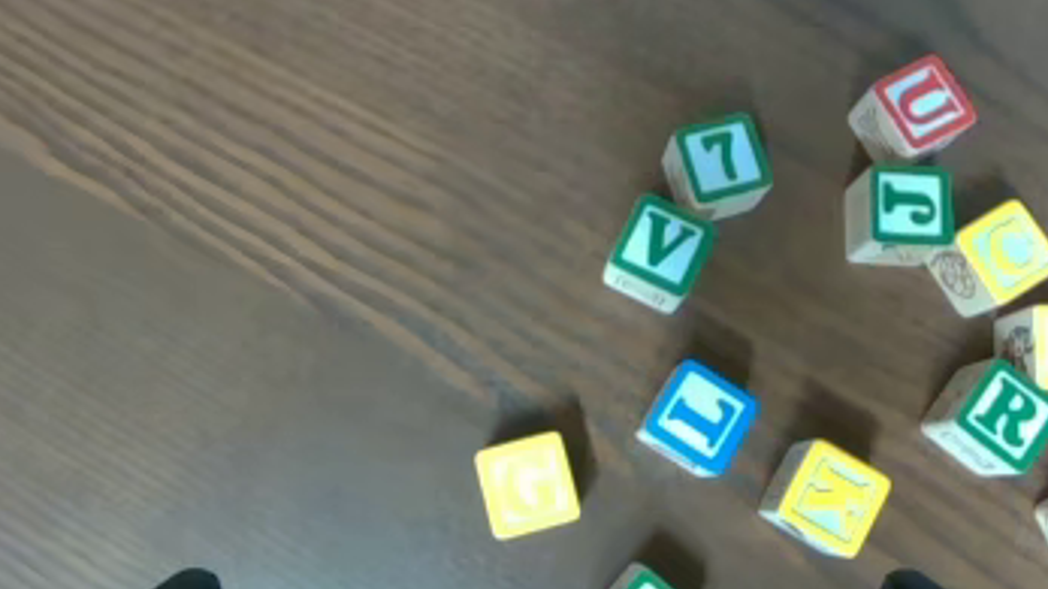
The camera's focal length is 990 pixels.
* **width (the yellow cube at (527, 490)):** 0.03 m.
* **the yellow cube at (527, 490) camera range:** 0.33 m.
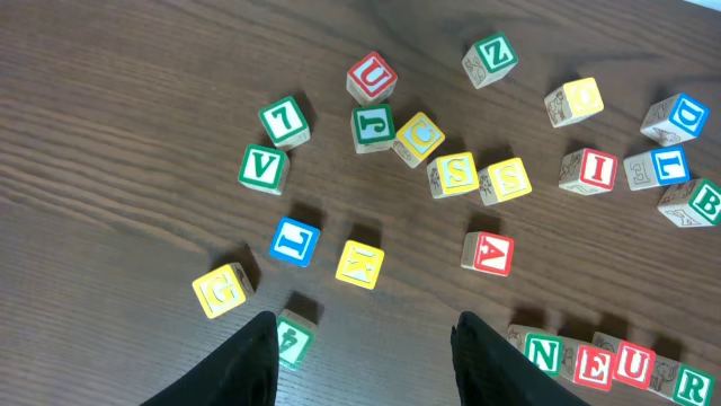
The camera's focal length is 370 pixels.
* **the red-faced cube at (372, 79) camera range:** 0.29 m.
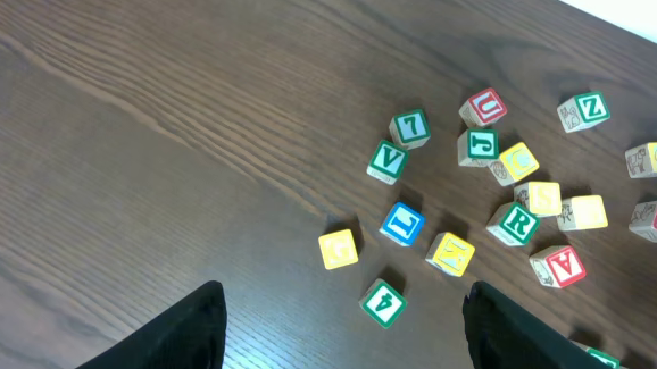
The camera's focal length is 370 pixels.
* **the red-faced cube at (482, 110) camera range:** 0.36 m.
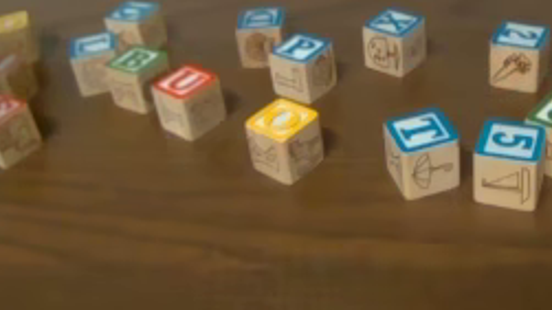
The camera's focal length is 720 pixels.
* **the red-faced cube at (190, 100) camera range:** 0.41 m.
